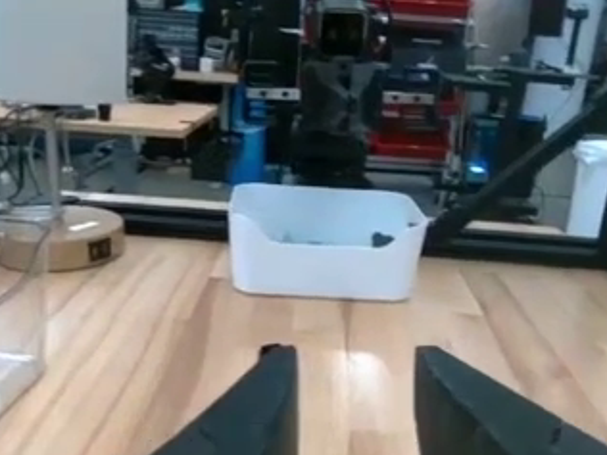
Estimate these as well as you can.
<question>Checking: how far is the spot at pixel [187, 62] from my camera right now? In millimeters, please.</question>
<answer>4785 mm</answer>
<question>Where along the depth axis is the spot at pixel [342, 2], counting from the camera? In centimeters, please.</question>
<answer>58.6 cm</answer>
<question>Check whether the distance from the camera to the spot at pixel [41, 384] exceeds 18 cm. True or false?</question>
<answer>True</answer>
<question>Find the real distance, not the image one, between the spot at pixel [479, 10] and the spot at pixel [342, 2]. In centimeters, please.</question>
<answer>431.1 cm</answer>
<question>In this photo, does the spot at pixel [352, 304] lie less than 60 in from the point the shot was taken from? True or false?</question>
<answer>True</answer>
